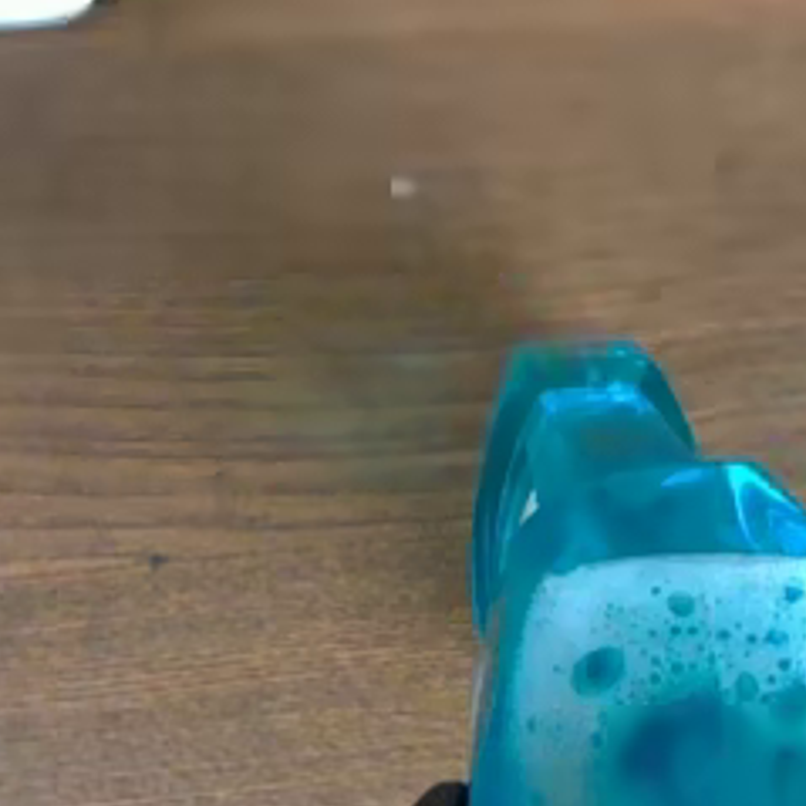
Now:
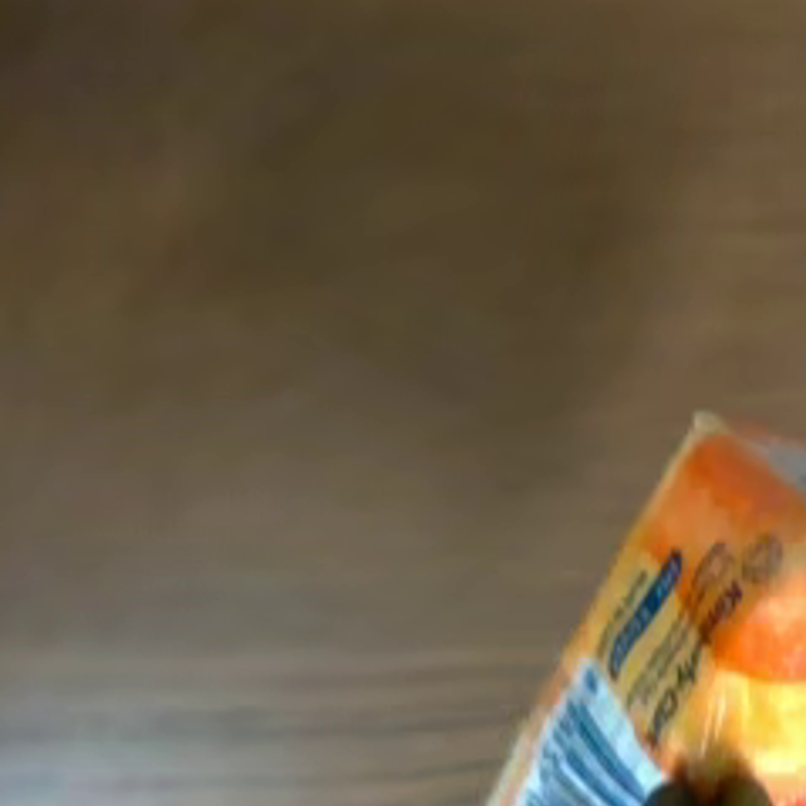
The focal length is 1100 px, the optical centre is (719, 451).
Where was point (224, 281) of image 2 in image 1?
out of view
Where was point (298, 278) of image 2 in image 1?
out of view
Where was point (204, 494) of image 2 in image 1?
out of view
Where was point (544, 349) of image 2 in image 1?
out of view
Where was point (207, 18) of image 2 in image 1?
out of view
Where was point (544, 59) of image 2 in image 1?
out of view
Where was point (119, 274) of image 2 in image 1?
out of view
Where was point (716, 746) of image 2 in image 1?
moved
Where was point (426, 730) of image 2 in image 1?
out of view
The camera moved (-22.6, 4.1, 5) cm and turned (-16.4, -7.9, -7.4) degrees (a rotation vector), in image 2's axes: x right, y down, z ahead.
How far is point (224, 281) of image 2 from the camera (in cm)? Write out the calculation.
In image 1: out of view, so can't triangulate
Depth by eye ~ 19.6 cm
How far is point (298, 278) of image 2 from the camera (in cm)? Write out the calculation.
In image 1: out of view, so can't triangulate
Depth by eye ~ 19.5 cm
